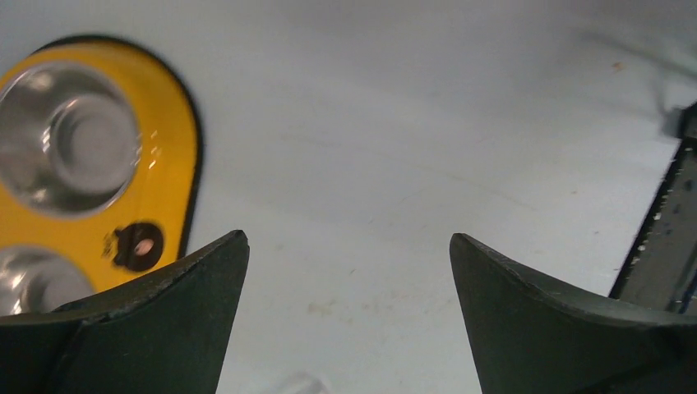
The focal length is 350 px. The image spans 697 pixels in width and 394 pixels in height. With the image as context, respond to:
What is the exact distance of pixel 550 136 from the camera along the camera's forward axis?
33.4 centimetres

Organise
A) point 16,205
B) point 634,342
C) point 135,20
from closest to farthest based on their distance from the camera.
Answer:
1. point 634,342
2. point 16,205
3. point 135,20

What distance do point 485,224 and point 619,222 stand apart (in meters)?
0.128

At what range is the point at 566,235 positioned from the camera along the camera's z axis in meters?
0.341

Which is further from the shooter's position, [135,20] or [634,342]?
[135,20]

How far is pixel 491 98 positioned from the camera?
13.14 inches

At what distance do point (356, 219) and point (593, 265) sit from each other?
0.236 meters

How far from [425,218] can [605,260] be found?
180mm

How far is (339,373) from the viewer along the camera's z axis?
0.364m

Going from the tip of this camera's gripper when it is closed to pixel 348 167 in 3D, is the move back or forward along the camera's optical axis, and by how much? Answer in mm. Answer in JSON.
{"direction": "forward", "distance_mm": 197}

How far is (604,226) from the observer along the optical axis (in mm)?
339

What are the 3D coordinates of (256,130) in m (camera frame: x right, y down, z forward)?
(-0.093, -0.066, 0.347)

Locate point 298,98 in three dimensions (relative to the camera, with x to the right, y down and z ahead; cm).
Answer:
(-5.1, -9.7, 34.3)

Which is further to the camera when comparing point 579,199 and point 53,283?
point 53,283

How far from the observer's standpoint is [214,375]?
0.382 feet

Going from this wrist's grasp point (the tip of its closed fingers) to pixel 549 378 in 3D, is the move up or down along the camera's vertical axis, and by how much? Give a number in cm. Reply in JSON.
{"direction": "down", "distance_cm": 2.2}

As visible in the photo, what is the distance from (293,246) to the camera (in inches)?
13.98

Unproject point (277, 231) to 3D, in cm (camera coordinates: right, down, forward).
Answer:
(-7.4, 3.4, 35.4)

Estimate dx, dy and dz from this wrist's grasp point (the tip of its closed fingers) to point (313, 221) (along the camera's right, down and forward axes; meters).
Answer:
(-0.035, 0.006, 0.203)

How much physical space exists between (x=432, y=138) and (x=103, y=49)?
32.0 cm

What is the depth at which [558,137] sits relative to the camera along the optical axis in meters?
0.334

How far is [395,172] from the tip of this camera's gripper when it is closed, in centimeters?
20.4

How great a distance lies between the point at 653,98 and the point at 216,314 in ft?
1.348

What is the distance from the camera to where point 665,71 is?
12.76 inches

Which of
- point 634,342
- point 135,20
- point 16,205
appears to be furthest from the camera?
point 135,20

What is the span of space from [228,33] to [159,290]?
1.054 feet

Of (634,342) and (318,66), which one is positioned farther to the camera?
(318,66)
